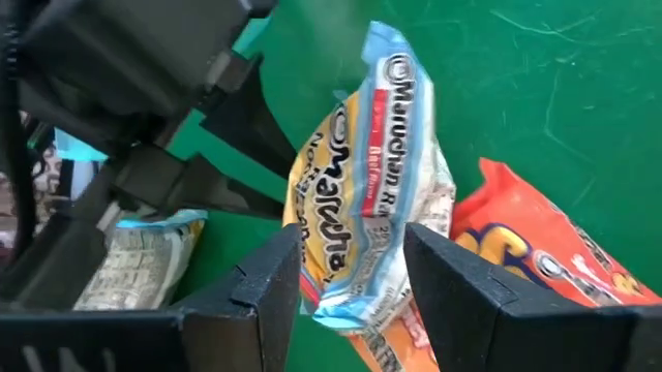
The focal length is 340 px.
Question: Give me the range from the camera to the orange packet seen at [538, 248]. (in millimetres) No need to be exact.
Answer: 123 millimetres

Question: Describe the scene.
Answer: A Maruchan packet lies on a green surface between black gripper fingers. A red-orange packet is to its right, and another pale packet is partly visible on the left. Another black mechanical gripper reaches in from the upper left.

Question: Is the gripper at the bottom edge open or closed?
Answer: Open, with fingers apart

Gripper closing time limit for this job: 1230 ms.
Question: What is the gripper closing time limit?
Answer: The gripper closing time limit is 1230 ms.

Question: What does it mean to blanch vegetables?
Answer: Boil briefly, then chill in ice water

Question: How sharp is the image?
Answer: The image is somewhat soft and blurry, though the larger lettering is still readable.

